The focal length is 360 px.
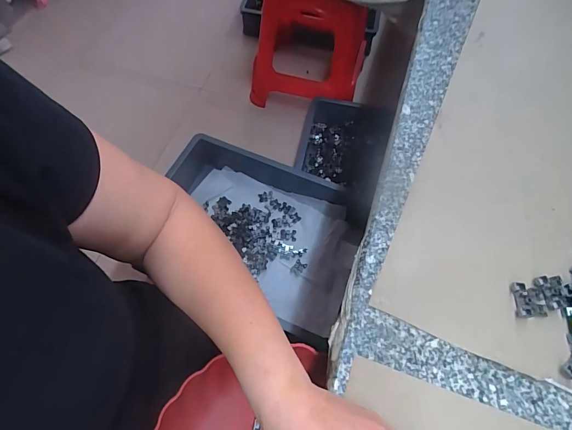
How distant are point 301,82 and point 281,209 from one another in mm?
643

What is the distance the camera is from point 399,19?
3.602 feet

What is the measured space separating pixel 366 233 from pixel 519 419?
20.4 centimetres

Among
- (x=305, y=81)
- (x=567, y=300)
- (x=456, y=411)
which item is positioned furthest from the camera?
(x=305, y=81)

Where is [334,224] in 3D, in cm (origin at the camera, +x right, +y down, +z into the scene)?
(14.9, 2.9, 109.5)

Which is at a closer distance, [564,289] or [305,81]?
[564,289]

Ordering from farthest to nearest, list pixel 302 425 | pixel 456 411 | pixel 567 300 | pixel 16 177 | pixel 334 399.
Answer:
pixel 567 300 → pixel 456 411 → pixel 334 399 → pixel 302 425 → pixel 16 177

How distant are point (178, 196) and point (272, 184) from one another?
0.828 m

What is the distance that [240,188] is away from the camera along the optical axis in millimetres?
1169

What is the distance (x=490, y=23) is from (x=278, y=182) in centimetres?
71.3

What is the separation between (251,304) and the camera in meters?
0.291

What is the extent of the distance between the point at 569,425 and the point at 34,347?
406 millimetres

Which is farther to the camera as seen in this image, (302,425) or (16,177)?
(302,425)

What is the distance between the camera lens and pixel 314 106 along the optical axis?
145.6 centimetres

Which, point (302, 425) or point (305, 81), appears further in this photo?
point (305, 81)

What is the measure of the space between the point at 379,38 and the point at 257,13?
81.9 cm

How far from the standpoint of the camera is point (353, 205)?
41.47 inches

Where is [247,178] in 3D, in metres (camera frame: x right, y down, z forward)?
(-0.127, -0.120, 1.173)

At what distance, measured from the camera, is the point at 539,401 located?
12.19 inches

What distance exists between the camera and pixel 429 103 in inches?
18.57

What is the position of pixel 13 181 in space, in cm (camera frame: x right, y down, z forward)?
(-13.8, -1.7, 18.1)

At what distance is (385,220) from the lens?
1.260 feet

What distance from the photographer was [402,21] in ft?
3.643
